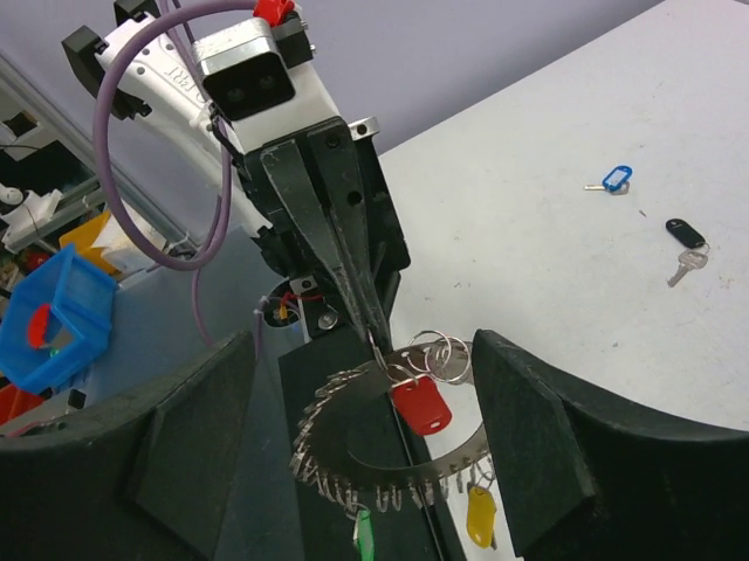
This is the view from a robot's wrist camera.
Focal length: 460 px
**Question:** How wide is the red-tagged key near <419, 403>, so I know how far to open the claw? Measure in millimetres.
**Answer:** Roughly 22 mm.

